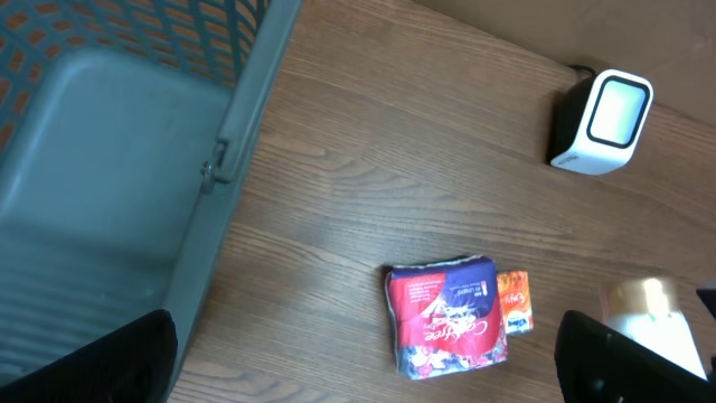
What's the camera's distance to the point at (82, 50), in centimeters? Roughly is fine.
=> 42cm
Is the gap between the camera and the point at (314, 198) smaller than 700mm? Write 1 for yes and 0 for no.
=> 1
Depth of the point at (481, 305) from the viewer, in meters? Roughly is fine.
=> 0.42m
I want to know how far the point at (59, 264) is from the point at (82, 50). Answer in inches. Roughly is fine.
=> 10in
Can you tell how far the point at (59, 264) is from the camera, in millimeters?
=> 399mm
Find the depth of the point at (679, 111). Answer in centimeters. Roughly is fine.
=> 58cm
